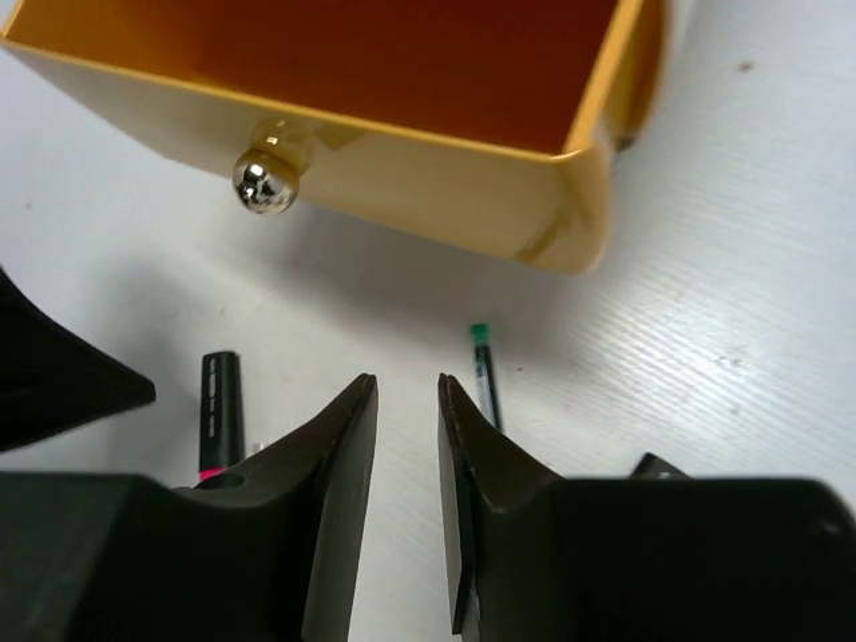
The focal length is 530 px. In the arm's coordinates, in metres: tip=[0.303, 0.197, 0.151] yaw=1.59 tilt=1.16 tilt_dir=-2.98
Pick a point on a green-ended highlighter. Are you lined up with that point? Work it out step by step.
Green-ended highlighter: at (486, 381)
Spot straight below the gripper: (499, 423)
Gap right in the image ≈ -0.006 m
Gap up in the image ≈ 0.022 m
Image right, in the arm's axes = (cos(yaw), sin(yaw)) = (cos(1.59), sin(1.59)) = (-0.019, 1.000)
Image up, in the arm's axes = (-sin(yaw), cos(yaw)) = (-1.000, -0.019)
Move = gap right × image right + gap up × image up = -0.006 × (-0.019, 1.000) + 0.022 × (-1.000, -0.019) = (-0.022, -0.006) m
Target = tip + move = (0.303, 0.197) + (-0.022, -0.006) = (0.281, 0.191) m
Length of the move = √((-0.022)² + (-0.006)²) = 0.023 m
Lined up (within 0.02 m)? 0.023 ≥ 0.02, so no
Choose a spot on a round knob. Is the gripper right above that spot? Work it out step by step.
Round knob: at (265, 181)
Spot straight below the gripper: (499, 423)
Gap right in the image ≈ -0.049 m
Gap up in the image ≈ 0.070 m
Image right, in the arm's axes = (cos(yaw), sin(yaw)) = (cos(1.59), sin(1.59)) = (-0.019, 1.000)
Image up, in the arm's axes = (-sin(yaw), cos(yaw)) = (-1.000, -0.019)
Move = gap right × image right + gap up × image up = -0.049 × (-0.019, 1.000) + 0.070 × (-1.000, -0.019) = (-0.069, -0.050) m
Target = tip + move = (0.303, 0.197) + (-0.069, -0.050) = (0.234, 0.147) m
Length of the move = √((-0.069)² + (-0.050)²) = 0.085 m
Lined up (within 0.02 m)? 0.085 ≥ 0.02, so no
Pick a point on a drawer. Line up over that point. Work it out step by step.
Drawer: at (459, 123)
Spot straight below the gripper: (499, 423)
Gap right in the image ≈ 0.005 m (as if seen from straight overhead; perspective puts the point's pixel left of the landing spot)
Gap up in the image ≈ 0.116 m
Image right, in the arm's axes = (cos(yaw), sin(yaw)) = (cos(1.59), sin(1.59)) = (-0.019, 1.000)
Image up, in the arm's axes = (-sin(yaw), cos(yaw)) = (-1.000, -0.019)
Move = gap right × image right + gap up × image up = 0.005 × (-0.019, 1.000) + 0.116 × (-1.000, -0.019) = (-0.116, 0.003) m
Target = tip + move = (0.303, 0.197) + (-0.116, 0.003) = (0.187, 0.200) m
Length of the move = √((-0.116)² + 0.003²) = 0.116 m
Lined up before moving (within 0.02 m)? 0.116 ≥ 0.02, so no
